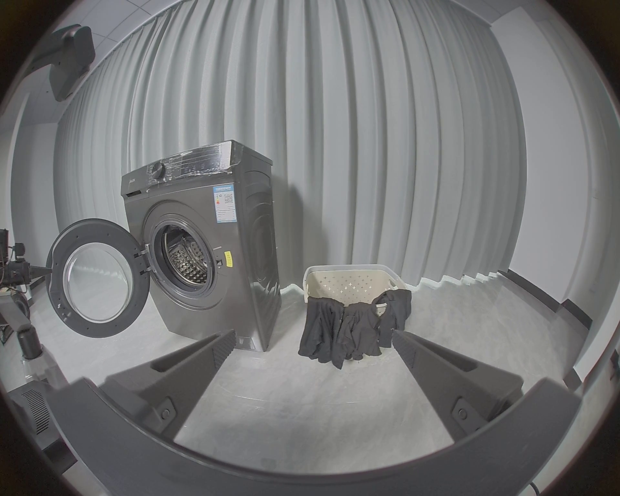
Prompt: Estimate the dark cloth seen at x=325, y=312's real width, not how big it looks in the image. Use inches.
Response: The width across the dark cloth seen at x=325, y=312 works out to 4.1 in.

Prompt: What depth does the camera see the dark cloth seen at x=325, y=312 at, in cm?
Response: The estimated depth of the dark cloth seen at x=325, y=312 from the camera is 51.2 cm.

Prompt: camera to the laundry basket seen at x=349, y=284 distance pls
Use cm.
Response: From where the picture was taken, the laundry basket seen at x=349, y=284 is about 78.4 cm away.

